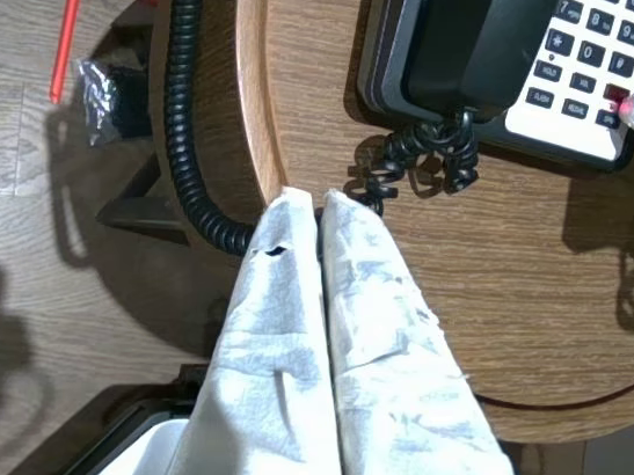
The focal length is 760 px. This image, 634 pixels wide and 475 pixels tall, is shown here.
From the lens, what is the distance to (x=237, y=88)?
1.070 feet

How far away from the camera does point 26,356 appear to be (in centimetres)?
84.5

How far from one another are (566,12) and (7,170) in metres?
0.67

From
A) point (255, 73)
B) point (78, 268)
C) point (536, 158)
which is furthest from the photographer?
point (78, 268)

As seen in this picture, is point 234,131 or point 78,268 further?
point 78,268

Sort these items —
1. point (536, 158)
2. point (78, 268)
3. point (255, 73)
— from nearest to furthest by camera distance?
point (255, 73)
point (536, 158)
point (78, 268)

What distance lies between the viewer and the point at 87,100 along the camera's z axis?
87.7cm

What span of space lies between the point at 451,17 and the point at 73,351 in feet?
2.28

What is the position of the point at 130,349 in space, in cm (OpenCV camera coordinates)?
(-23.2, 13.8, 90.0)

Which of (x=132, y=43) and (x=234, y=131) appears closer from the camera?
(x=234, y=131)

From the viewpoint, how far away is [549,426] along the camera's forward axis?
1.356 feet

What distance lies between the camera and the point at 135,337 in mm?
903

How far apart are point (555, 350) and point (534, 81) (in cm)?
15.0

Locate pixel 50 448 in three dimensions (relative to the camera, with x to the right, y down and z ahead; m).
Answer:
(-0.321, 0.255, 0.861)

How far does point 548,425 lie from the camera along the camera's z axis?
41.3cm

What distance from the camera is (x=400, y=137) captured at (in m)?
0.34

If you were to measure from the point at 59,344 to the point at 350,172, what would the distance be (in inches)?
24.36

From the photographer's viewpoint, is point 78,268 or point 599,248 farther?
point 78,268

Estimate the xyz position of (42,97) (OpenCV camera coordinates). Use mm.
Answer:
(-325, -166, 853)

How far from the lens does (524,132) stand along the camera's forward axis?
0.37 m

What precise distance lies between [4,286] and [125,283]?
0.14 m

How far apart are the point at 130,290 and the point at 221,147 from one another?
1.950ft

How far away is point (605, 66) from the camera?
375mm
